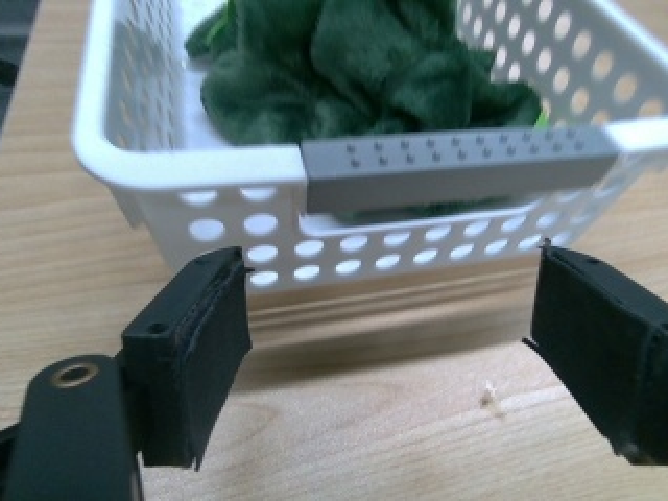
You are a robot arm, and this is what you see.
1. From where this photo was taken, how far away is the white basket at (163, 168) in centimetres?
Maybe 9.3 cm.
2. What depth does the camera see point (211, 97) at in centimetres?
That's 19.7 cm.
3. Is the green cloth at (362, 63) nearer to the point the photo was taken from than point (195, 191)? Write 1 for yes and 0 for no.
0
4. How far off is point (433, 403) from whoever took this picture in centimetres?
The camera is 14.5 cm from point (433, 403).
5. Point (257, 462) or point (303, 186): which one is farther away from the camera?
Point (257, 462).
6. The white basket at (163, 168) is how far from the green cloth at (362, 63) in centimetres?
Around 9.5 cm, point to point.
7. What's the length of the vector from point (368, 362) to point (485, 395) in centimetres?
Best guess: 4.0 cm.
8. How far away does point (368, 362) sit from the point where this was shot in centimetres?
The depth is 15.2 cm.
